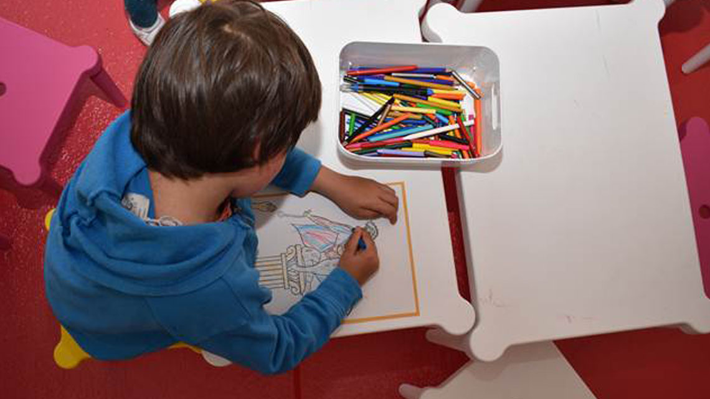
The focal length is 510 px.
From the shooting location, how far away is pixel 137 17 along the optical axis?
1.08m

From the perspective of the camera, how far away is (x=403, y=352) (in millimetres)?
1093

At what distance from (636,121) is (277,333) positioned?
633 mm

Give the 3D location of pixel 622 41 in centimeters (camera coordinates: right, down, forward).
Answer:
(43, -26, 82)

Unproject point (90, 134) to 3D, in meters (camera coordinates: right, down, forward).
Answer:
(-0.61, -0.15, 1.16)

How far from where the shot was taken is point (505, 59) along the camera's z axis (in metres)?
0.79

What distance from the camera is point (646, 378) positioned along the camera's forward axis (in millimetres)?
1133

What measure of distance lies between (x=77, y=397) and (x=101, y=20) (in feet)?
2.82

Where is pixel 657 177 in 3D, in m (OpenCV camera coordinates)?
(0.46, -0.03, 0.78)

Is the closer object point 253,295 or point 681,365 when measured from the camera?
point 253,295

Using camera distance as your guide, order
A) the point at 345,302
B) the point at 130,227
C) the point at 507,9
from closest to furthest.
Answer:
1. the point at 130,227
2. the point at 345,302
3. the point at 507,9

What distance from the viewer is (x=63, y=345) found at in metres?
0.73

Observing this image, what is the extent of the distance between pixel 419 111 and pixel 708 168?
702 mm

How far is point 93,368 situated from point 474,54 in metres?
0.96

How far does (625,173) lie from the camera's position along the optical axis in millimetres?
771

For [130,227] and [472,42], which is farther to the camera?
[472,42]

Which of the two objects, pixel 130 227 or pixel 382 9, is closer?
pixel 130 227

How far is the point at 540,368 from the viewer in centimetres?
85

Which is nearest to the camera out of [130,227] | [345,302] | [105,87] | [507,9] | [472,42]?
[130,227]

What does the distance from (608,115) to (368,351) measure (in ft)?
2.17

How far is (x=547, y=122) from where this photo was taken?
78 centimetres

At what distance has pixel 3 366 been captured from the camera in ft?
3.42

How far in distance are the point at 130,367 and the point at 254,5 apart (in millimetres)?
849
